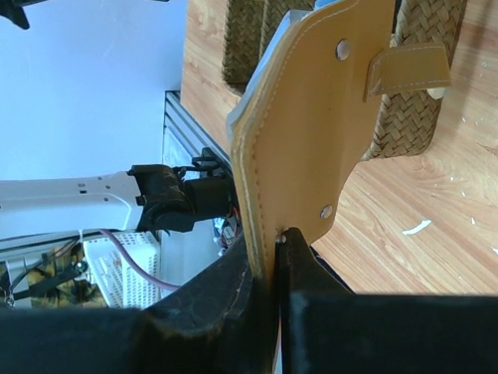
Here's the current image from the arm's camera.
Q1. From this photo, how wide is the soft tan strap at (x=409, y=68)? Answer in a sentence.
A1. The soft tan strap at (x=409, y=68) has a width of 1.8 centimetres.

